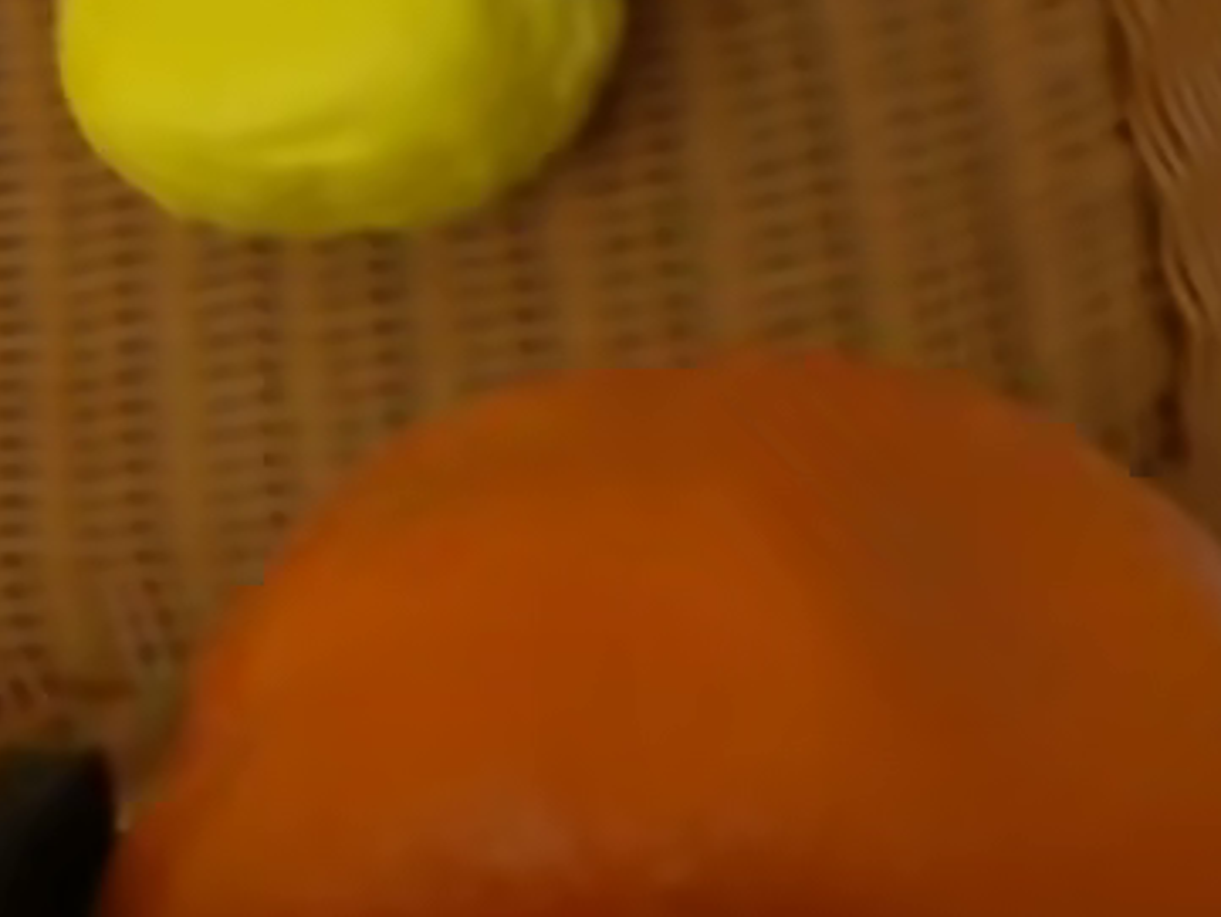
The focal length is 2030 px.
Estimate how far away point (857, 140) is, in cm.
32.4
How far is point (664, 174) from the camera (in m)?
0.332
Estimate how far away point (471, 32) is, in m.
0.290
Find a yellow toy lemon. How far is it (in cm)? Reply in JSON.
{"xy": [339, 25], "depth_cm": 28.9}
